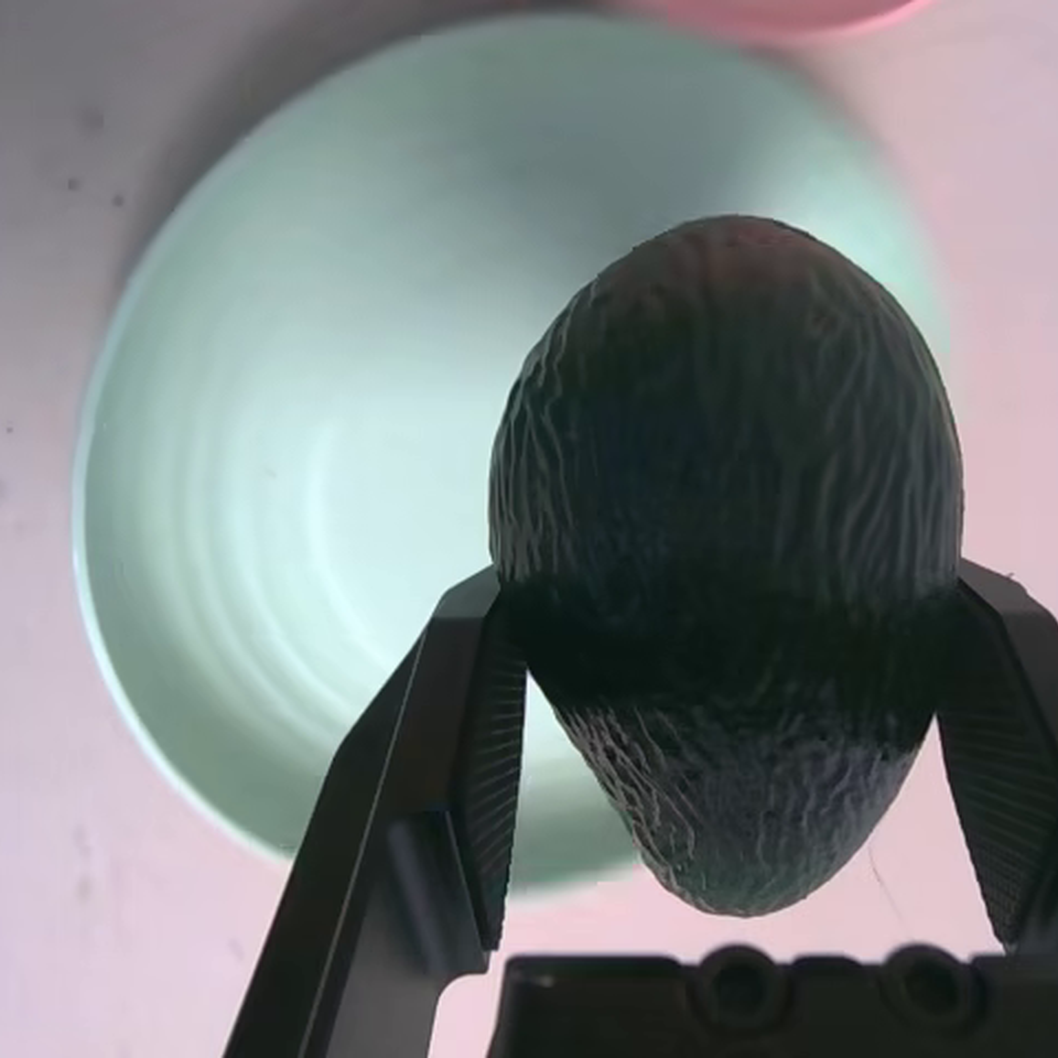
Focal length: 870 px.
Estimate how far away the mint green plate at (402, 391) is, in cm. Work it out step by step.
Physical size: about 17.3 cm
Endpoints: (89, 634), (802, 82)
Size in the image = sqrt((802 - 89)^2 + (634 - 82)^2) = 902 px
Distance from the camera = focal length * physical size / size in the image = 870 * 17.3 / 902 = 16.7 cm
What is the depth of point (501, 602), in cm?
11.1
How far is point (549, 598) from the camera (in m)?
0.101
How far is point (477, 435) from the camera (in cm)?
17.4
